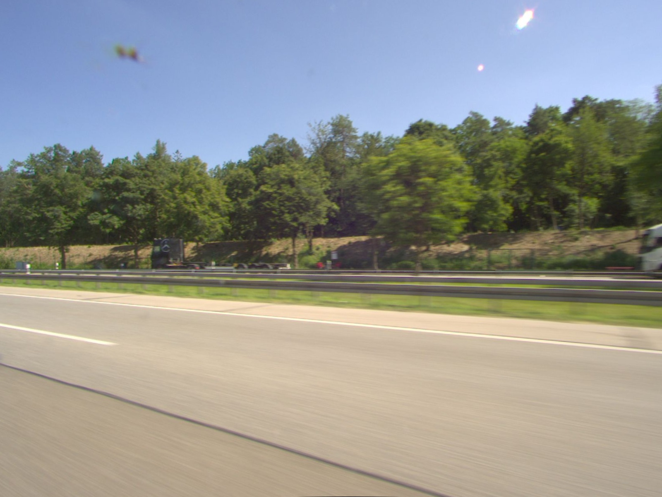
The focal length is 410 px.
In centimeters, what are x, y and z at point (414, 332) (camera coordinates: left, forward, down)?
(-169, 811, 164)

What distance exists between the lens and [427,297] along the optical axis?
1192cm

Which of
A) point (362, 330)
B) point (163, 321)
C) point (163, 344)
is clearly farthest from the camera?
point (163, 321)

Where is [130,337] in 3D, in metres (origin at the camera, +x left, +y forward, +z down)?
(3.86, 7.96, 1.64)

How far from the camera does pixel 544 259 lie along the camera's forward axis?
41.9 metres

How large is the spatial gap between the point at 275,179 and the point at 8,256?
1816 inches

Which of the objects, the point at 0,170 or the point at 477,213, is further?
the point at 0,170

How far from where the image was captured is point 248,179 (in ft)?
176

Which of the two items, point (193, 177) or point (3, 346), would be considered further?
point (193, 177)

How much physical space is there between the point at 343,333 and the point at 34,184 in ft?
194

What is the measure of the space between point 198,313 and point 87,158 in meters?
82.9

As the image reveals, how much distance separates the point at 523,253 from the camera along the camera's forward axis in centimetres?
4376

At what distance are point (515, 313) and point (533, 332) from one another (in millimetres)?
2294

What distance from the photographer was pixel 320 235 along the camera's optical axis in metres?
70.4

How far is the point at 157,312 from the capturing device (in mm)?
11559

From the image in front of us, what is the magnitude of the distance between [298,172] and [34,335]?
40707mm

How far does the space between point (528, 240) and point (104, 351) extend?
4718cm

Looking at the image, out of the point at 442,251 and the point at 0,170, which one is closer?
the point at 442,251

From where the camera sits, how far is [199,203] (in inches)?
1900

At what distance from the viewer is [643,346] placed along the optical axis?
6.75 meters

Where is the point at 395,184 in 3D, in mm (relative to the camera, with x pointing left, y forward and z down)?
(-3356, 21031, -3185)

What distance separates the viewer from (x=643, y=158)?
626 inches

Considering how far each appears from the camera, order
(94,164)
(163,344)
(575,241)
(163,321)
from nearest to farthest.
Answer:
(163,344)
(163,321)
(575,241)
(94,164)
